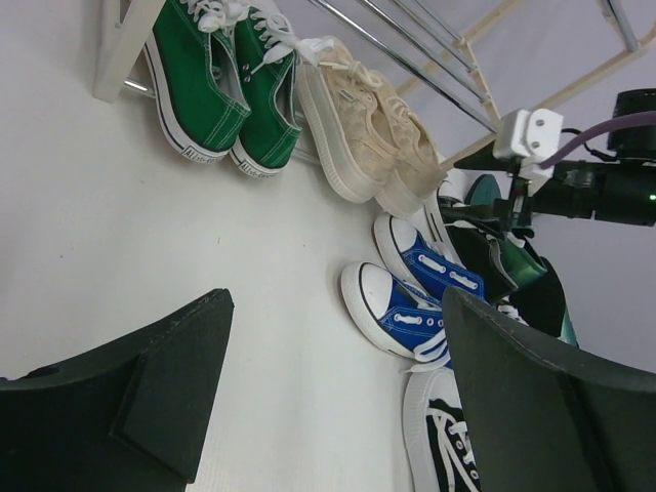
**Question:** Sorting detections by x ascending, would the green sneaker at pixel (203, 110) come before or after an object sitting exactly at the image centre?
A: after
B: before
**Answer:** B

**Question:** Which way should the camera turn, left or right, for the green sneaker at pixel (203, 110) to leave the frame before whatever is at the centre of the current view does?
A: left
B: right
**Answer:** B

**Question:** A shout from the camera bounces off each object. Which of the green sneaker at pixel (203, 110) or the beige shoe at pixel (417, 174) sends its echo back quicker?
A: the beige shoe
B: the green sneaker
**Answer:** B

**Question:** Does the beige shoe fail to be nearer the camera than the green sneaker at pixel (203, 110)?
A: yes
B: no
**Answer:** A

